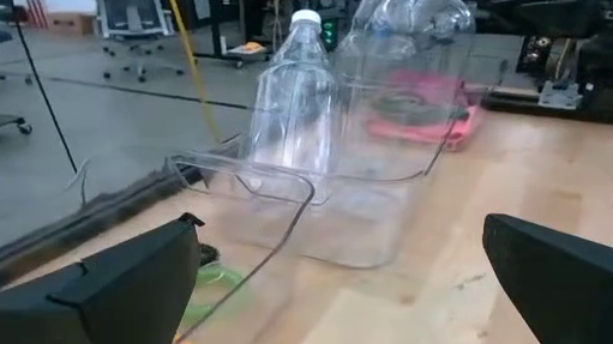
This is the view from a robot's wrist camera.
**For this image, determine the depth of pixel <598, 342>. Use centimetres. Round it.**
6 cm

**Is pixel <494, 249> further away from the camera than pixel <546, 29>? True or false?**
False

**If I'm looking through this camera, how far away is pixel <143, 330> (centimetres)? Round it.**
7 cm

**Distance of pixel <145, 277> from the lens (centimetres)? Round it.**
7 cm

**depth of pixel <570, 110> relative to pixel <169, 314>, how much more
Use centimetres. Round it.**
52 cm

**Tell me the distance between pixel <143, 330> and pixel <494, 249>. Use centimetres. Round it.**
8 cm

